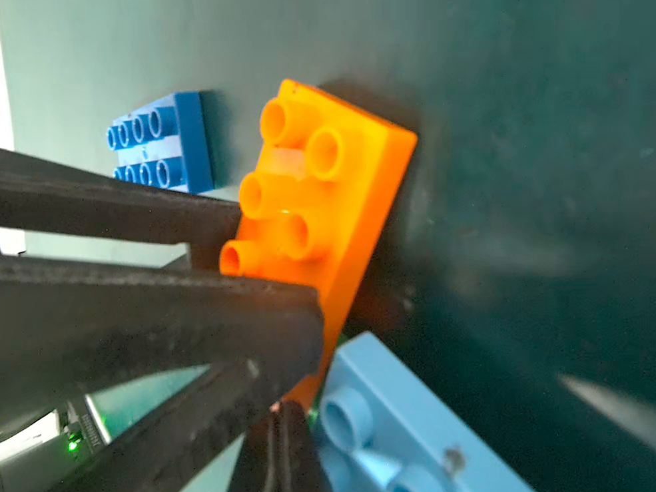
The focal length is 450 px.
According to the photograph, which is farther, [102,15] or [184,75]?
[102,15]

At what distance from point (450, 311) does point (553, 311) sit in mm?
19

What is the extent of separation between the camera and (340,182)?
3.65 inches

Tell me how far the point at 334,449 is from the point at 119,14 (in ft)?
0.609

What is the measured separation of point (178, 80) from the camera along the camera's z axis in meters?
0.155

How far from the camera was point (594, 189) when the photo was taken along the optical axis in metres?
0.074

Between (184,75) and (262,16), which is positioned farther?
(184,75)

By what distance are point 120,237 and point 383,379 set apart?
0.064m

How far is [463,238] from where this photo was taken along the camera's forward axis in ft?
0.296

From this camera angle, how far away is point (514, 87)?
0.256ft

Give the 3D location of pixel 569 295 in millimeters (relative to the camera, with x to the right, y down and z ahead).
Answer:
(38, 7, 80)

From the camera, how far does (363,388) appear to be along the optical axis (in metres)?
0.089

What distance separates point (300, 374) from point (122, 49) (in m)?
0.169

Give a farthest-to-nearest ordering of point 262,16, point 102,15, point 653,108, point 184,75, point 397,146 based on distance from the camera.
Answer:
point 102,15 → point 184,75 → point 262,16 → point 397,146 → point 653,108

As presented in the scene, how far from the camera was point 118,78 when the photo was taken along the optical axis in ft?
0.644

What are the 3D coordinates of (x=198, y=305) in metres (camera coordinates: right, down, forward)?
(-0.020, 0.008, 0.067)

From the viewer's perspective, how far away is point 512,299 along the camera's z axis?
87 millimetres

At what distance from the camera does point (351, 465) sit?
0.095 meters

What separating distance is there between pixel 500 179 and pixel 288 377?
0.051 metres

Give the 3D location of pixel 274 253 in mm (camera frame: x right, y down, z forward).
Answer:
(-13, 1, 103)

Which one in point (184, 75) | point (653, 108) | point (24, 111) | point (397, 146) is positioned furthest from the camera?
point (24, 111)

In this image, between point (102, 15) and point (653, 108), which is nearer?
point (653, 108)

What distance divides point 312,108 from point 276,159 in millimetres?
15
